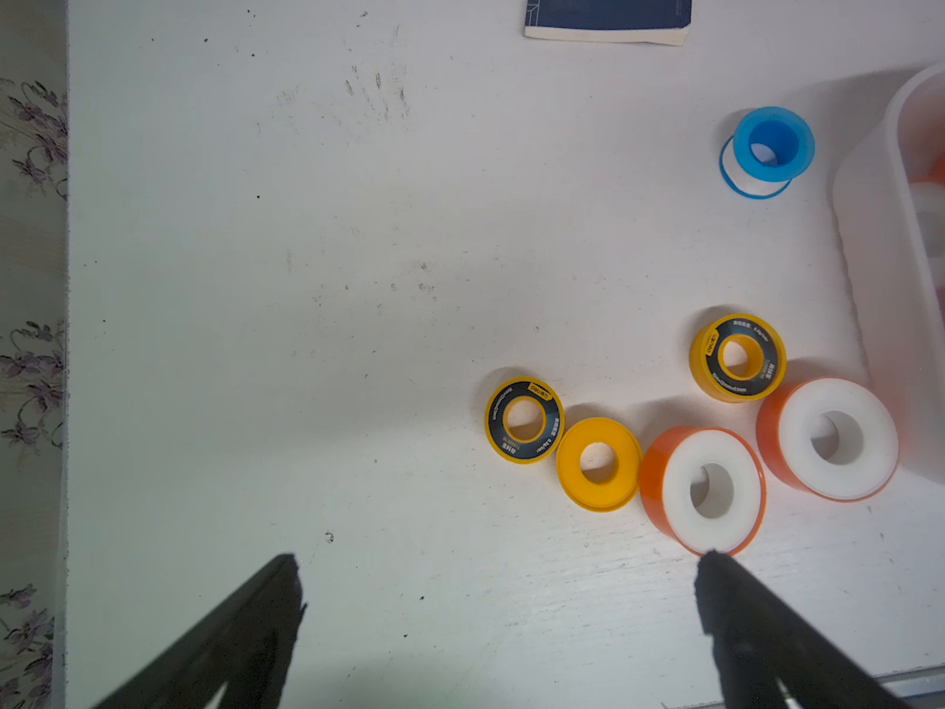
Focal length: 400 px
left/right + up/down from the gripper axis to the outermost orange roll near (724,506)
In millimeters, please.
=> 130 millimeters to the right, 102 millimeters down
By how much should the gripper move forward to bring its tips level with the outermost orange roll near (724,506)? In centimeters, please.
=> 11.4 centimeters
